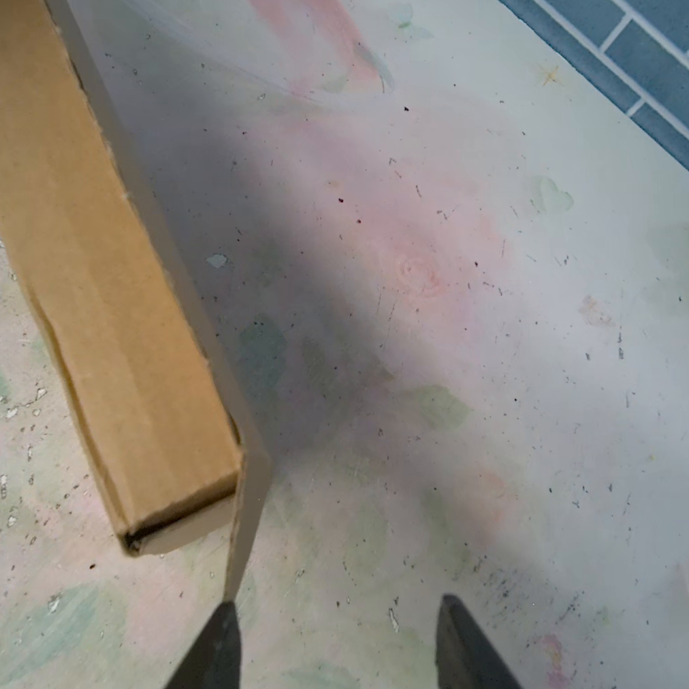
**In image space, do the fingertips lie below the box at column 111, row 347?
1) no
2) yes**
2

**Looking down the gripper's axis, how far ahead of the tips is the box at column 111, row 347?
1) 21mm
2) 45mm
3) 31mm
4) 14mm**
2

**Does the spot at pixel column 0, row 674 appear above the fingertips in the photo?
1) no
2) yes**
1

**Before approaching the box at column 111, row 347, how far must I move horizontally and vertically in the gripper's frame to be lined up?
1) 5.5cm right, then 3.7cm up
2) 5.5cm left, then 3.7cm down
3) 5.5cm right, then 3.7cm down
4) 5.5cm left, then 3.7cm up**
4

